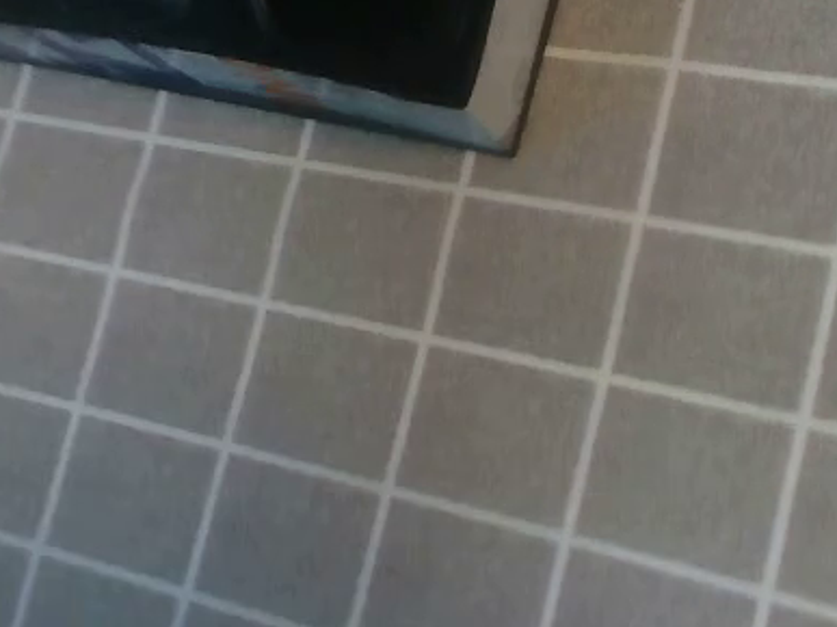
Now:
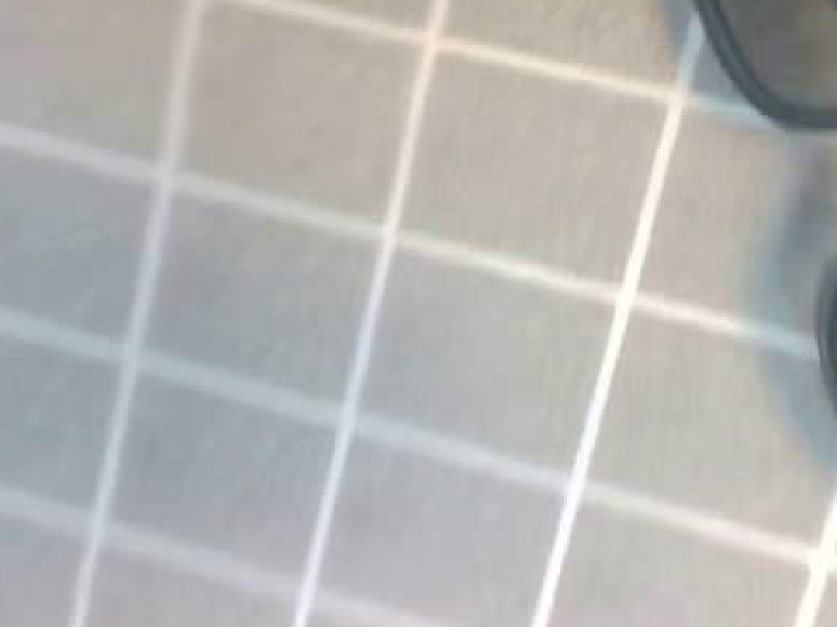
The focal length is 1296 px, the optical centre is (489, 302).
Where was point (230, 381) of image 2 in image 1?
[286, 463]
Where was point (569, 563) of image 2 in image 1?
[558, 607]
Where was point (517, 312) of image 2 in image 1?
[514, 395]
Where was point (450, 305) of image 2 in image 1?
[461, 392]
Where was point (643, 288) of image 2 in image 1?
[617, 373]
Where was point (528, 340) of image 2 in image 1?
[523, 417]
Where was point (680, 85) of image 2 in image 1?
[637, 210]
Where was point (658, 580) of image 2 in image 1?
[632, 619]
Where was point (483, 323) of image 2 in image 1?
[487, 405]
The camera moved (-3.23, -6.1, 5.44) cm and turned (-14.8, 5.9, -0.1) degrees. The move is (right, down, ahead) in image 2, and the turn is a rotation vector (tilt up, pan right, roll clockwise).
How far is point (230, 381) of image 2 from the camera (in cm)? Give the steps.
In image 1: (286, 463)
Lens distortion: small
With the camera's turn undone = (286, 463) rotated by (14.8, -5.9, 0.1) degrees = (145, 125)
Shift in y = 125 - 381 = -256 px
Pixels from centre = 125 - 302 = -177 px
Depth = (focal length × move down - pixels from centre × move ahead) / shift = (1296 × (-6.1) - (-177) × 5.44) / (-256) = (-7905.6 - (-962.88)) / (-256) = -6942.72 / (-256) = 27.1 cm
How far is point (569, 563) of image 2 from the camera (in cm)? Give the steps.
In image 1: (558, 607)
Lens distortion: small
With the camera's turn undone = (558, 607) rotated by (14.8, -5.9, 0.1) degrees = (423, 266)
Shift in y = 266 - 563 = -297 px
Pixels from centre = 266 - 302 = -36 px
Depth = (focal length × move down - pixels from centre × move ahead) / shift = (1296 × (-6.1) - (-36) × 5.44) / (-297) = (-7905.6 - (-195.84)) / (-297) = -7709.76 / (-297) = 26.0 cm
